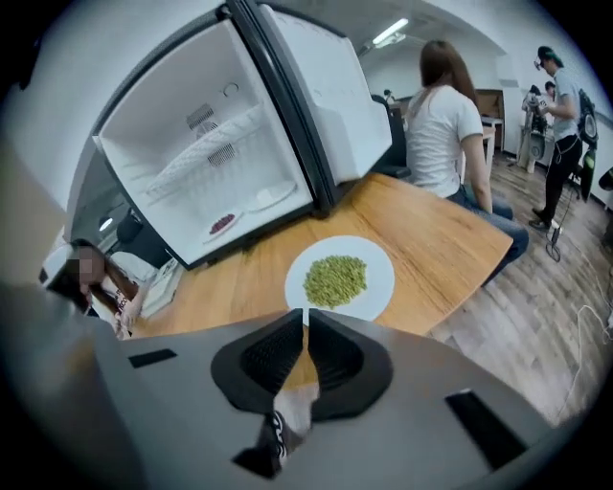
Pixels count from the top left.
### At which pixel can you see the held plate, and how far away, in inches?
No held plate in view, so I can't say.

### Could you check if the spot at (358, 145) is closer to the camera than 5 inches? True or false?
false

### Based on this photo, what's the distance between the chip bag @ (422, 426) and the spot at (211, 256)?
I can't see the chip bag here.

